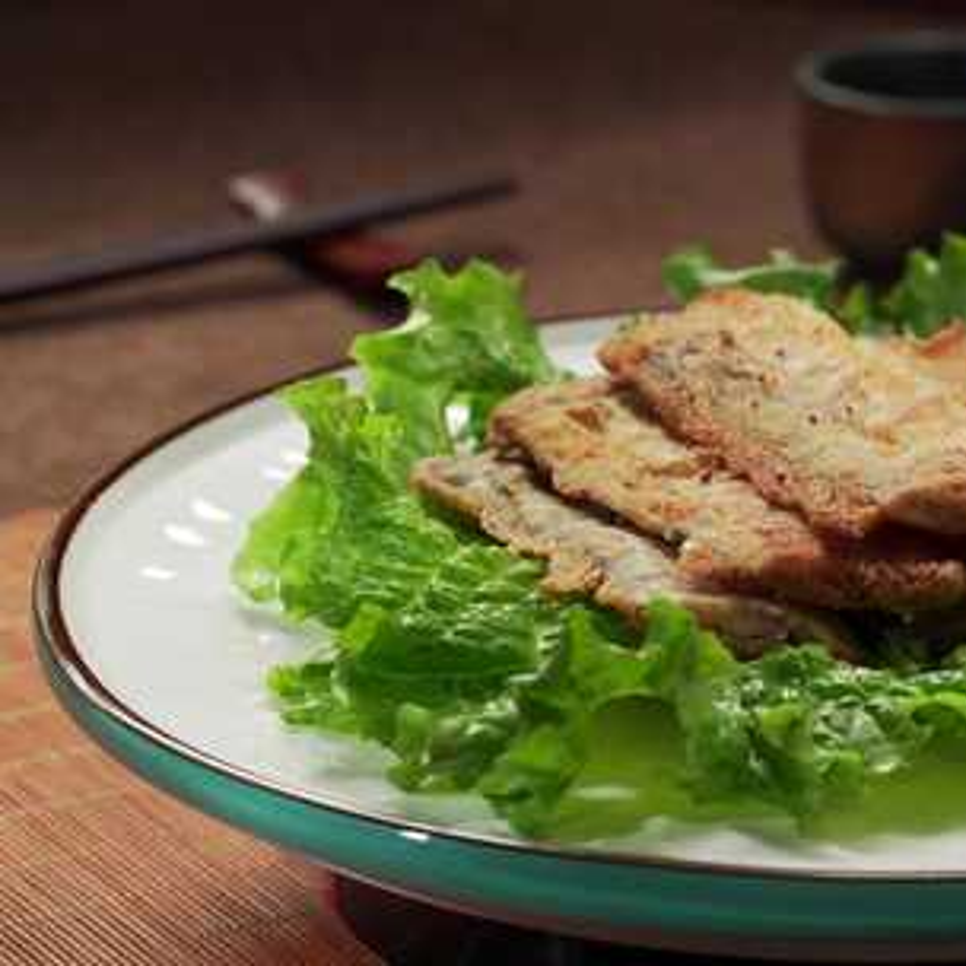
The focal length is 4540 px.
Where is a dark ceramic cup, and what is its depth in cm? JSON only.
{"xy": [929, 141], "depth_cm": 99.8}
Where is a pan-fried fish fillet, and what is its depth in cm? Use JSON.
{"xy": [713, 506], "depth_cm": 63.9}
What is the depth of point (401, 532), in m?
0.665
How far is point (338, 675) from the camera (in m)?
0.613
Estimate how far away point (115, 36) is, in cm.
129.0
